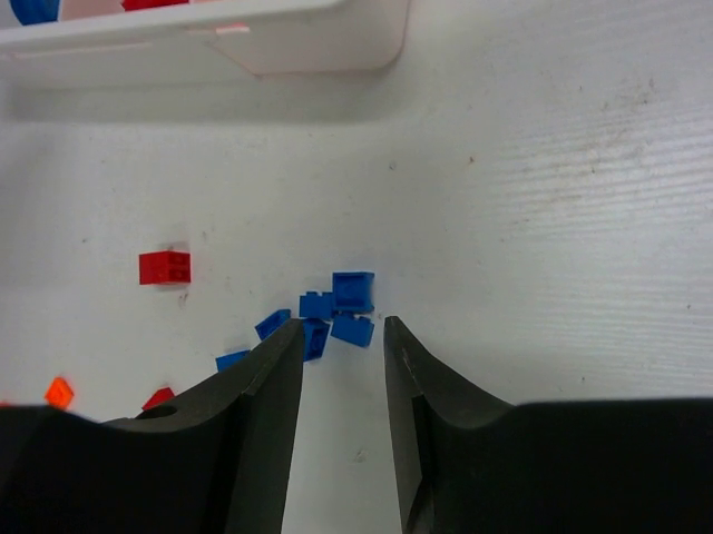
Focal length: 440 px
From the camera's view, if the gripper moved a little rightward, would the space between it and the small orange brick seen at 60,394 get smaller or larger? larger
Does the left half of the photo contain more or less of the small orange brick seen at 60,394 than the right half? more
